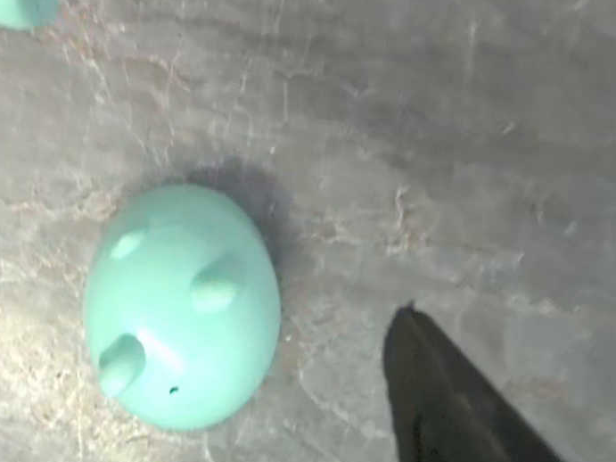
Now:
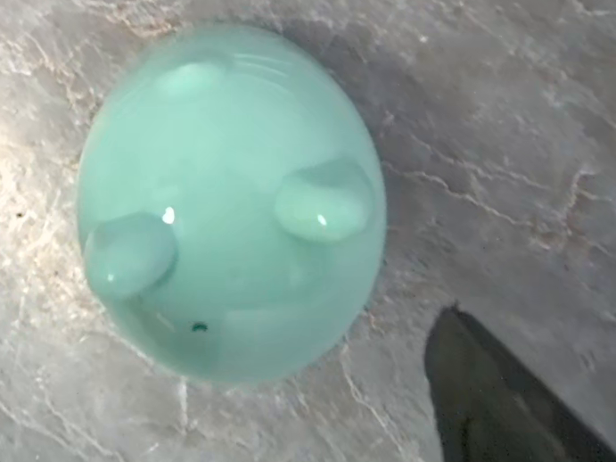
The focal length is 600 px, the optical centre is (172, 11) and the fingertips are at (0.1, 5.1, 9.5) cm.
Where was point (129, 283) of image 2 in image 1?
[124, 380]
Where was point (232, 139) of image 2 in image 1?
[157, 272]
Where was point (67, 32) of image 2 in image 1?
[52, 237]
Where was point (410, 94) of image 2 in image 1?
[279, 187]
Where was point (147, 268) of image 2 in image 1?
[132, 367]
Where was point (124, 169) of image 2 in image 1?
[105, 312]
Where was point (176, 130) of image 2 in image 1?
[126, 280]
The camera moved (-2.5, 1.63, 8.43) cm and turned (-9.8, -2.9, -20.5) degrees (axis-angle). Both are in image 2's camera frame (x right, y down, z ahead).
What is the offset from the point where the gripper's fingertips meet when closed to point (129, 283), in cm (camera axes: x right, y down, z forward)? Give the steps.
In image 1: (124, 380)
Lens distortion: small, but non-square pixels can throw off triangulation
Estimated depth ~ 9.8 cm
Right of the camera ~ -0.7 cm
Down from the camera ~ 4.1 cm
Offset = (right, down, depth) - fingertips = (-0.7, 4.1, 9.8) - (0.1, 5.1, 9.5) = (-0.8, -1.0, 0.3) cm
Between the fingers? maybe
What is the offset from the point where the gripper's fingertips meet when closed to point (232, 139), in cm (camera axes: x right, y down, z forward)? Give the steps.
In image 1: (157, 272)
Lens distortion: small, but non-square pixels can throw off triangulation
Estimated depth ~ 10.4 cm
Right of the camera = (x - centre x) * depth / focal length = (232 - 172) * 10.4 / 600 = 1.0 cm
Down from the camera = (y - centre y) * depth / focal length = (139 - 11) * 10.4 / 600 = 2.2 cm
Offset = (right, down, depth) - fingertips = (1.0, 2.2, 10.4) - (0.1, 5.1, 9.5) = (0.9, -2.9, 0.9) cm
Between the fingers? no
